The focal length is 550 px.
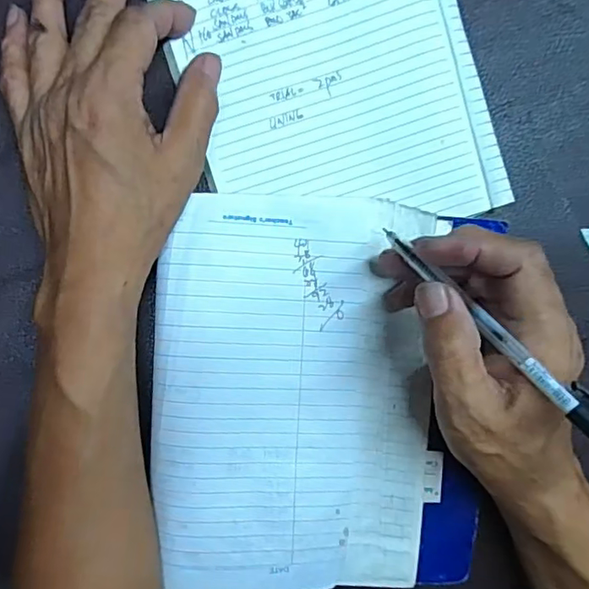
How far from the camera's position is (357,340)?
299 mm

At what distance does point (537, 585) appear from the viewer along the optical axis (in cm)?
30.5

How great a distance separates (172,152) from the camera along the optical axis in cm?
25.0

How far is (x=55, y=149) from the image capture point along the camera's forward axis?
0.241 meters

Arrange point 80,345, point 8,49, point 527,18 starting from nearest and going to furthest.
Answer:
1. point 80,345
2. point 8,49
3. point 527,18

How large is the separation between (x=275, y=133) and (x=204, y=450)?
0.559 feet

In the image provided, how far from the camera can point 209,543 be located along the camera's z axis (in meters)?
0.277

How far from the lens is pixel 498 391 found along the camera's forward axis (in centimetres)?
24.9

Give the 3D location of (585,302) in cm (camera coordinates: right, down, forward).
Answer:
(16.1, 0.6, 32.8)

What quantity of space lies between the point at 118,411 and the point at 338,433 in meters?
0.119

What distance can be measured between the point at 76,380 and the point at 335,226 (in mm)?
151

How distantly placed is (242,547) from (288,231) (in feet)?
0.555

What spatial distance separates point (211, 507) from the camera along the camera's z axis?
0.911 feet

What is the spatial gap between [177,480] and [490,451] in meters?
0.152

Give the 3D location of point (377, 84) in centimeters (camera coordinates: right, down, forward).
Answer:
(4.1, -10.8, 30.0)

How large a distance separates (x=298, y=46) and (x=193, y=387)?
184 mm

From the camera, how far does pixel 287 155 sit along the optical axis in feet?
0.976

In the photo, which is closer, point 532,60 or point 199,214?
point 199,214

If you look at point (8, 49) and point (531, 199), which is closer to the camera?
point (8, 49)

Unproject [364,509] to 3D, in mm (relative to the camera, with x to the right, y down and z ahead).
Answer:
(38, 121, 303)

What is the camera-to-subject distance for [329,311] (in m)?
0.295

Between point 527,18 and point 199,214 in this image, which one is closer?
point 199,214

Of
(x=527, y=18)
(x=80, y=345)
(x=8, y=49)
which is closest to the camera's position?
(x=80, y=345)
